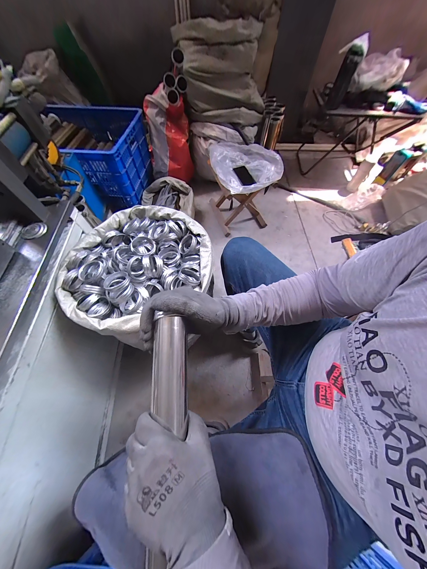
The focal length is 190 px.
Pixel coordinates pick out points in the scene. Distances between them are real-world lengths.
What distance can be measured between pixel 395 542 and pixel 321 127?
2.352m

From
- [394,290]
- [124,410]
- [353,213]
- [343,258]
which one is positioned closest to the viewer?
[394,290]

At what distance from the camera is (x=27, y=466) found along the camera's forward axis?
36.9 centimetres

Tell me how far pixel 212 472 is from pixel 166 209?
0.561 m

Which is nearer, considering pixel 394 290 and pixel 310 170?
pixel 394 290

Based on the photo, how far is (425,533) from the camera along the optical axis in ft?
0.548

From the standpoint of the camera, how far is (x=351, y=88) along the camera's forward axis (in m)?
1.099

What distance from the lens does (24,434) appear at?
1.212ft

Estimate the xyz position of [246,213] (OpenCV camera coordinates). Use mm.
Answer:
(210, -453, 1217)

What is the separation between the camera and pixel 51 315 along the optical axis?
1.455 ft

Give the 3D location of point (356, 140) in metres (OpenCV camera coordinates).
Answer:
(1.143, -1.148, 1.516)

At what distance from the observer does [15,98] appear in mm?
451

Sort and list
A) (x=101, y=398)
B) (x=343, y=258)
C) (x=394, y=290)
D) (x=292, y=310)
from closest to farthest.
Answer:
1. (x=394, y=290)
2. (x=292, y=310)
3. (x=101, y=398)
4. (x=343, y=258)

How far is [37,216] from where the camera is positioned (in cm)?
46.6

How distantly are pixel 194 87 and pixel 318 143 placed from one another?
3.802 ft

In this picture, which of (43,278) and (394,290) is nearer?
(394,290)

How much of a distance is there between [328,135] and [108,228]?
2055 mm

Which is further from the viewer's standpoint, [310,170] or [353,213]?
[310,170]

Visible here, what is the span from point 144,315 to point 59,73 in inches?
85.75

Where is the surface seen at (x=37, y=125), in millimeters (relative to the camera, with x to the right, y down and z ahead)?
(-461, -417, 497)

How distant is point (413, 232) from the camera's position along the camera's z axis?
0.229 metres

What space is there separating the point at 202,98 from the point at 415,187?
131.6 centimetres

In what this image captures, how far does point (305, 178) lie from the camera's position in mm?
1404
